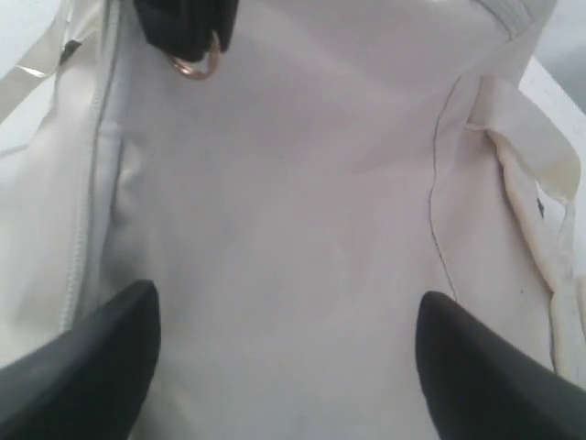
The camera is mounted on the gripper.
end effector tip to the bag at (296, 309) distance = 14 cm
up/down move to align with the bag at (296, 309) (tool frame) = down 8 cm
